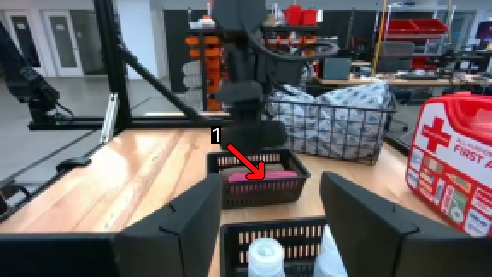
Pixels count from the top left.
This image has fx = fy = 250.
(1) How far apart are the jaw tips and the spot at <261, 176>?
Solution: Around 11in.
